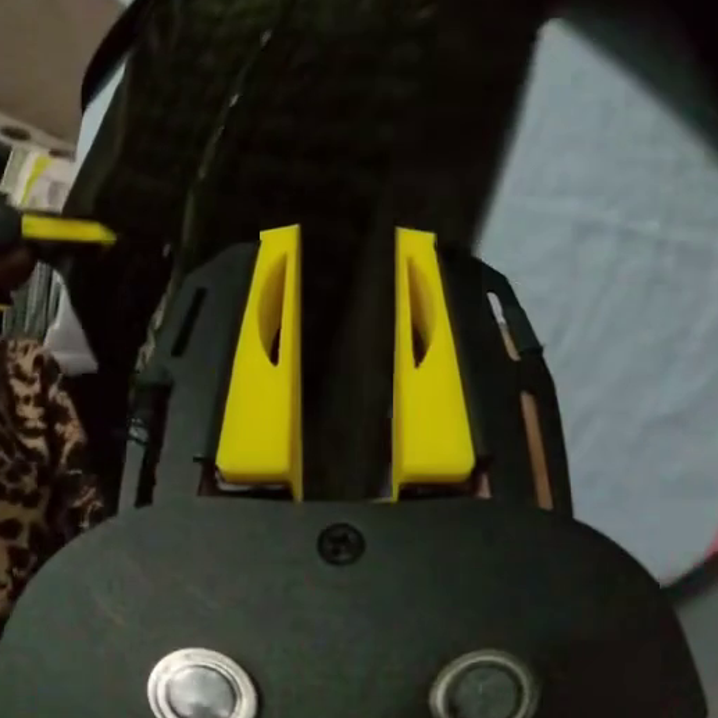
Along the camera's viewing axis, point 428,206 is 24.9 cm out.
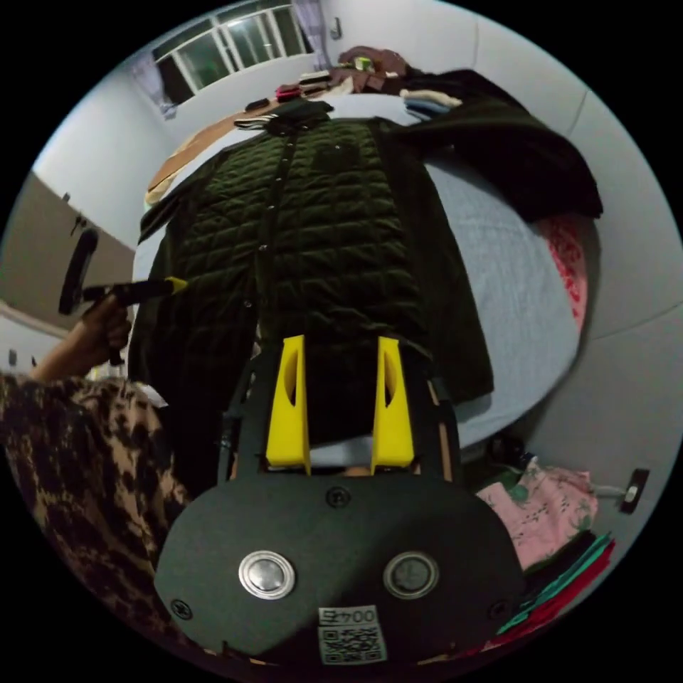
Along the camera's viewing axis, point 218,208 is 33.4 cm out.
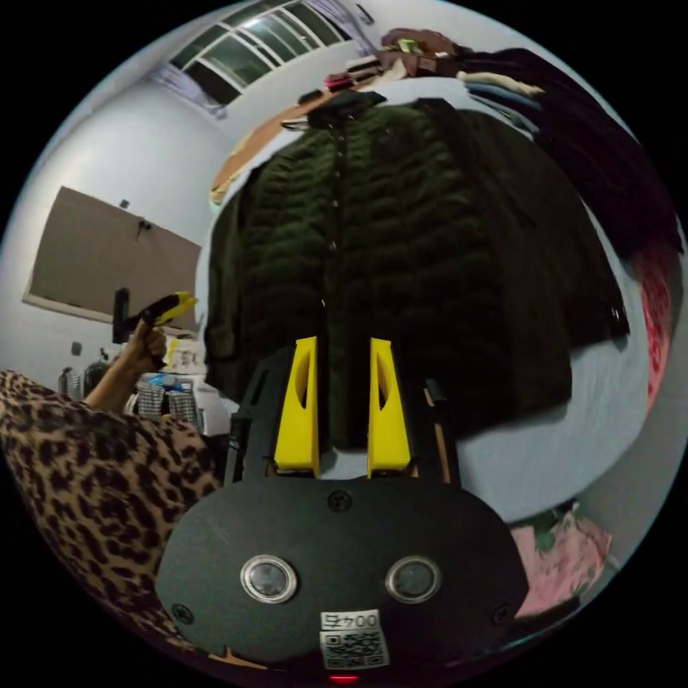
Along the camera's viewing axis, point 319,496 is 4.6 cm out.
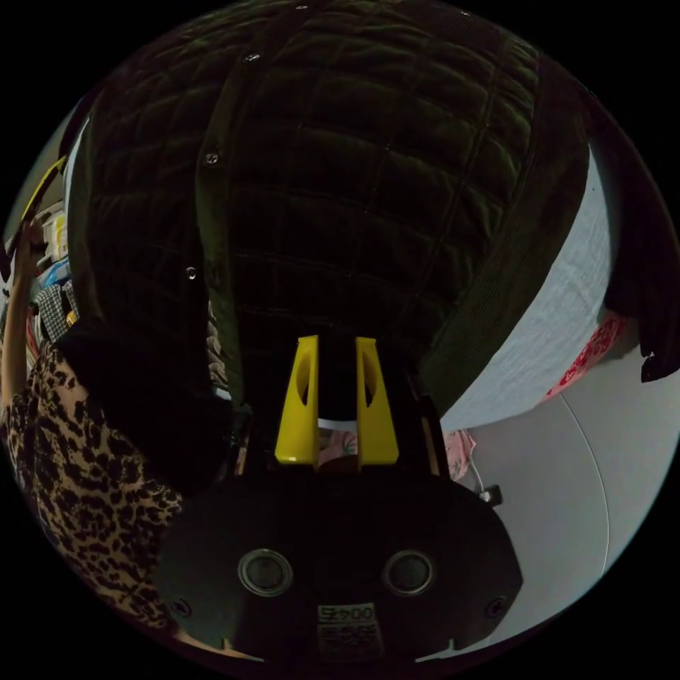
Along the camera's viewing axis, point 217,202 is 11.2 cm out.
